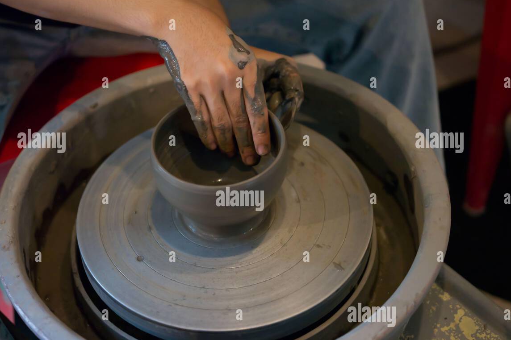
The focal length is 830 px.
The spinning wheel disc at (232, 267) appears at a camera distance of 82.6 cm.
